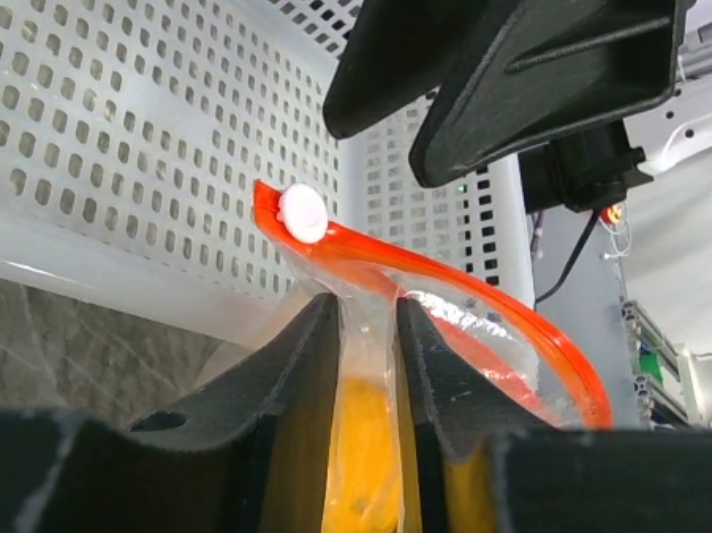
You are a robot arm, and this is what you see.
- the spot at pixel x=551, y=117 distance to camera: 17 centimeters
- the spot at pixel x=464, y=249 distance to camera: 36 centimeters
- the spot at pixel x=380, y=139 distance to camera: 41 centimeters
